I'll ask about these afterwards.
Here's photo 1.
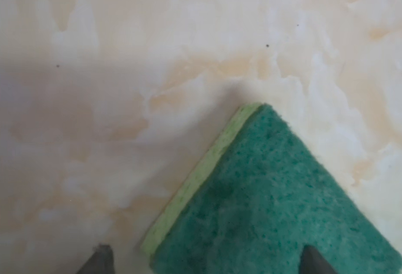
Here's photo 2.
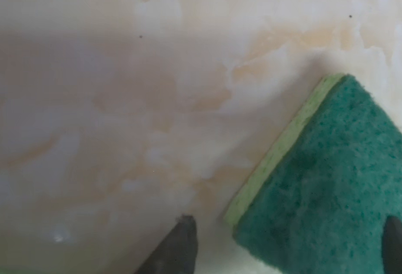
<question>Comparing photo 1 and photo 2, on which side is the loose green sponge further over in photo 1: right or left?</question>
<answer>left</answer>
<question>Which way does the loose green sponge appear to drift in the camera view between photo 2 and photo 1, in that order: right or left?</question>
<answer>left</answer>
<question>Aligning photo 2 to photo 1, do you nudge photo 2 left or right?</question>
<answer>left</answer>
